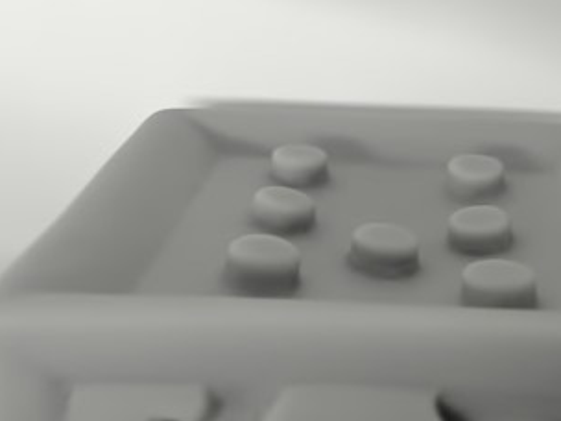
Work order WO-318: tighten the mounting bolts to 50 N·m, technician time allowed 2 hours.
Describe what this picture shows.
A blurry black-and-white close-up shows a tray-like object with raised edges and several short round pegs inside it, against a pale background.
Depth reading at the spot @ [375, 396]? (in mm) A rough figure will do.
70
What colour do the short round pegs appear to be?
Grey
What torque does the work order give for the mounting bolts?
The work order gives a torque of 50 N·m.
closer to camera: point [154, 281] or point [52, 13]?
point [154, 281]
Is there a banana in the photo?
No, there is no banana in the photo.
